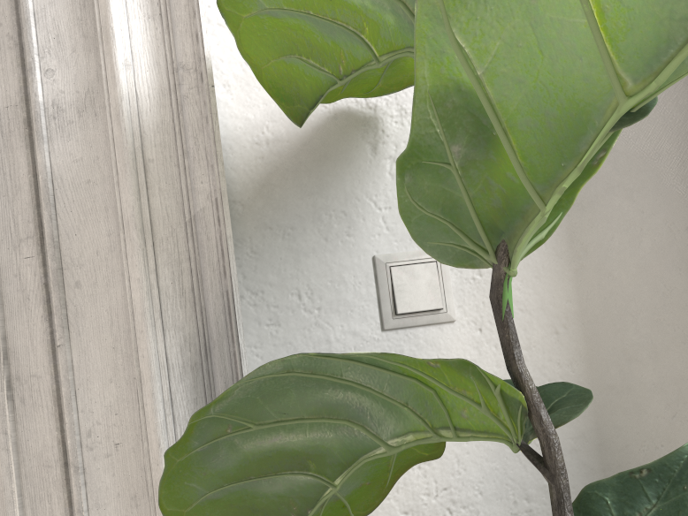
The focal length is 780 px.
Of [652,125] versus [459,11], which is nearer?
[459,11]

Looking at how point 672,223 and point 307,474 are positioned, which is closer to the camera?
point 307,474

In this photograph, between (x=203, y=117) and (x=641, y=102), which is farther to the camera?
(x=203, y=117)

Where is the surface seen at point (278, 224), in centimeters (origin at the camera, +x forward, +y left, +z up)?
(82, 7, 3)

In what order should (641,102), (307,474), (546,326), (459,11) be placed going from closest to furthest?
(459,11) < (641,102) < (307,474) < (546,326)

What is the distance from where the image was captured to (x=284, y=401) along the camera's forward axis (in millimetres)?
591

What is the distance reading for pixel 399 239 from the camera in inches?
33.1

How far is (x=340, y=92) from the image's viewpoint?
81 cm

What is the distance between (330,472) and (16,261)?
0.46m

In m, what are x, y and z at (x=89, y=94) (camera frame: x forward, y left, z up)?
(0.82, 0.27, 0.17)

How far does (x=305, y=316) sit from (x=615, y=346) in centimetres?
35

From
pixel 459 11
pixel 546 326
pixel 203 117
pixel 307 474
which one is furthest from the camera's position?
pixel 546 326

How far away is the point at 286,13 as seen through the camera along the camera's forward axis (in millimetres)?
705

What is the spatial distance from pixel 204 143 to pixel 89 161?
132 mm

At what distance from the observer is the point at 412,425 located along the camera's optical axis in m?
0.54

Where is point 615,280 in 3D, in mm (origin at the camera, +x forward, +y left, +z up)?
(877, -301, -25)

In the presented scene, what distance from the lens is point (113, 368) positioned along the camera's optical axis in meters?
0.80

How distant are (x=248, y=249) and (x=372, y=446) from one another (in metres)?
0.31

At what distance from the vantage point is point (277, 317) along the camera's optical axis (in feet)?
2.66

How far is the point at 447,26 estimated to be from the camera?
1.34 feet

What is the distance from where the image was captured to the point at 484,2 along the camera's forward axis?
398mm

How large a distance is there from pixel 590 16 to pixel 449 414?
264 millimetres

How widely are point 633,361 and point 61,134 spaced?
67cm
